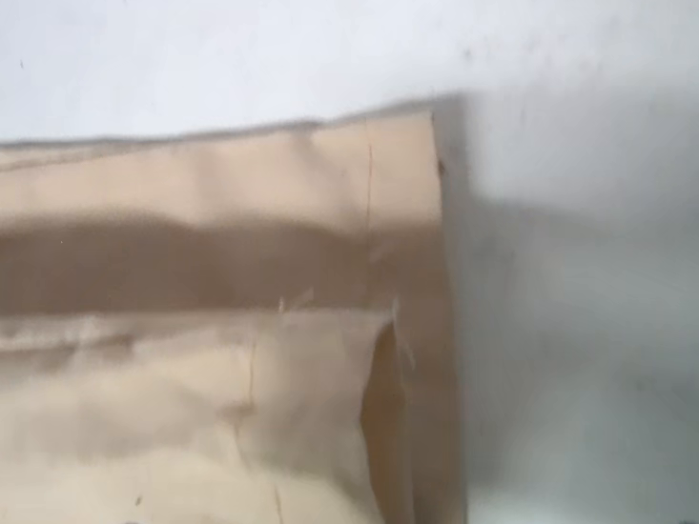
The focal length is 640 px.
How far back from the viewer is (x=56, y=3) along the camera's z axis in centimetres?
25.7

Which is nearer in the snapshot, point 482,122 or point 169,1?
point 482,122

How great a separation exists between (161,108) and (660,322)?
0.168 meters

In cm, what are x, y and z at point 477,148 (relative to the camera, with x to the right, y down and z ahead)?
(3.6, -3.0, 17.3)

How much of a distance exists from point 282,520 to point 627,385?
3.21 inches

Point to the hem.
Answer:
(418, 322)

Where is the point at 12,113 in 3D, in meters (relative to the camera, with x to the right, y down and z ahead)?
(-0.125, -0.053, 0.250)

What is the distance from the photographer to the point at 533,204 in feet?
0.538

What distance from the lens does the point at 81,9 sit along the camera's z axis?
0.251m

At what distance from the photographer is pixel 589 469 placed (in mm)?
148

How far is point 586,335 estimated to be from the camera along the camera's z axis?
0.153 meters

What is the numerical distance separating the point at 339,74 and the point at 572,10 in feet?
0.236

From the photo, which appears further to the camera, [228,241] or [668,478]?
[228,241]

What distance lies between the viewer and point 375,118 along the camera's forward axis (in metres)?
0.188

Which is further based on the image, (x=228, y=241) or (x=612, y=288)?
(x=228, y=241)

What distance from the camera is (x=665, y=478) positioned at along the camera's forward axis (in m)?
0.141

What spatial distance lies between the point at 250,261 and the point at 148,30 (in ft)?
0.324

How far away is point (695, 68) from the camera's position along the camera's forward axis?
6.08 inches
